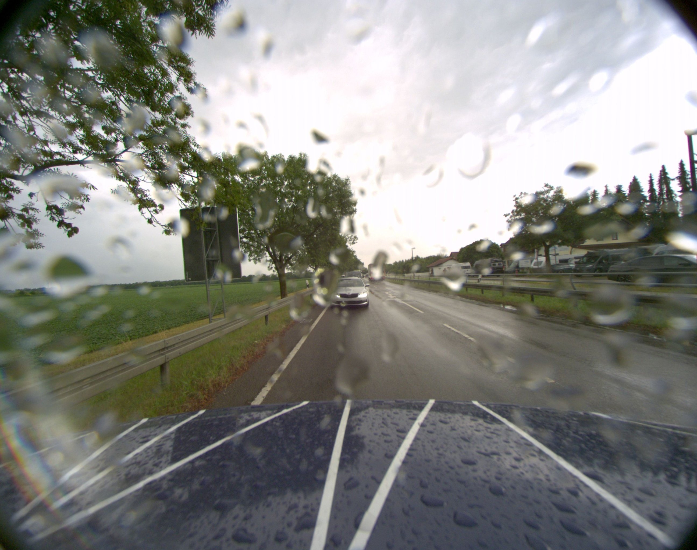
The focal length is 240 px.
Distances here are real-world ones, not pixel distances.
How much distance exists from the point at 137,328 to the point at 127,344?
13.7 feet

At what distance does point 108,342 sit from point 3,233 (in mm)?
9500

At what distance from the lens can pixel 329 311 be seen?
11.1m

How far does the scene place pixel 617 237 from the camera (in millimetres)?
36540

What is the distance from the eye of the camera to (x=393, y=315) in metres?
9.48

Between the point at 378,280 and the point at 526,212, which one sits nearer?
the point at 526,212

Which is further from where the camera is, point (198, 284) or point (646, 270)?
point (646, 270)

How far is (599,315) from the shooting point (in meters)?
7.71

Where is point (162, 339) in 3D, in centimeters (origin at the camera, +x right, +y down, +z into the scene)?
(-902, 294, 1178)

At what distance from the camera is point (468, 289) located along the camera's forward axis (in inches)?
643

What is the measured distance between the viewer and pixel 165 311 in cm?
2376

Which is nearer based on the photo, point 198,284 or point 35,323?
point 198,284

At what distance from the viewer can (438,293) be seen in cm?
1952

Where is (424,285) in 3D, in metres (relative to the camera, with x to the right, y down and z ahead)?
(7.46, 0.78, 24.34)

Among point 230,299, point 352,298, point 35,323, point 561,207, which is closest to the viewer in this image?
point 352,298

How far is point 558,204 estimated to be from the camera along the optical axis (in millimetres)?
24543

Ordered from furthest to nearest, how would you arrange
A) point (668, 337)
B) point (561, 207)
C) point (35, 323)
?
point (561, 207)
point (35, 323)
point (668, 337)

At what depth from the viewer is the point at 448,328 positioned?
279 inches

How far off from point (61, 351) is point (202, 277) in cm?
917

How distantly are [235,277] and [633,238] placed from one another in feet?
179

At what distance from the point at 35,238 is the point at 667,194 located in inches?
2556

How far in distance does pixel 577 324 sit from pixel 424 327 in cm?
552

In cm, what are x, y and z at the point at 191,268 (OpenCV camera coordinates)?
(-534, -30, 827)
